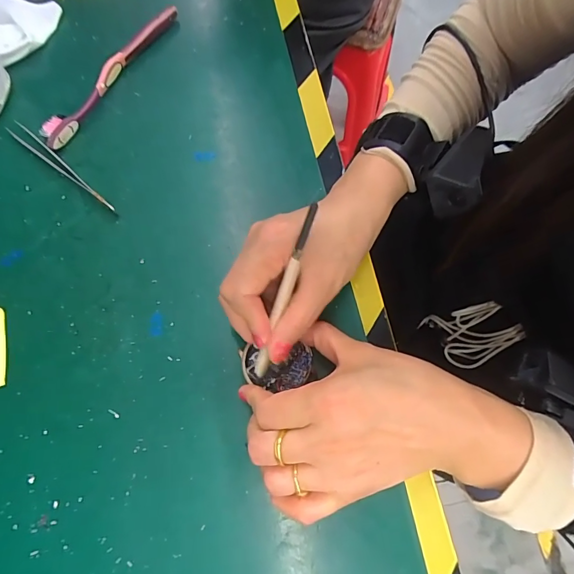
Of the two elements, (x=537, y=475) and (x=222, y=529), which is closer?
(x=537, y=475)

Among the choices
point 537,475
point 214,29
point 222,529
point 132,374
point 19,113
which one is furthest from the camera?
point 214,29

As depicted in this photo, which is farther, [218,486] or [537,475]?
[218,486]

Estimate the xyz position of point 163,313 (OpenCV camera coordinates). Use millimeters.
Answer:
(-85, 18, 270)

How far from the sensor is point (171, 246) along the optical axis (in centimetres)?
28.8

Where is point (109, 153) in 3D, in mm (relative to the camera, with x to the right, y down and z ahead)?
(-143, -108, 315)

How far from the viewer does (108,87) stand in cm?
33.7

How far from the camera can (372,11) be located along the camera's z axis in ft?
2.64

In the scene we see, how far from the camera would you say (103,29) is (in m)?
0.38

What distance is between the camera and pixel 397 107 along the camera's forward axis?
276 millimetres

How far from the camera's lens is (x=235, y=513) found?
0.744ft

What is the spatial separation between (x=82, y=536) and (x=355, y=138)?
1071mm

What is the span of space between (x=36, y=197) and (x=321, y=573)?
12.68 inches

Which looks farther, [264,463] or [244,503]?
[244,503]

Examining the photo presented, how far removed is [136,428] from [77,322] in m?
0.09

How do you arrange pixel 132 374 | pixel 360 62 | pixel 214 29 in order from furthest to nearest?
pixel 360 62 → pixel 214 29 → pixel 132 374

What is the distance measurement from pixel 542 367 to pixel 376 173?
0.16 m

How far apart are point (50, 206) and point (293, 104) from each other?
213mm

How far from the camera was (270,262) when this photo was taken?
0.700 ft

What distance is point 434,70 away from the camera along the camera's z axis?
27.9 cm

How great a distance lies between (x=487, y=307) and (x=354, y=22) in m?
0.70

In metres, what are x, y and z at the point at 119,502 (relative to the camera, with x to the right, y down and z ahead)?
(-0.098, 0.126, 0.228)

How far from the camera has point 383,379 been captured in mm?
205
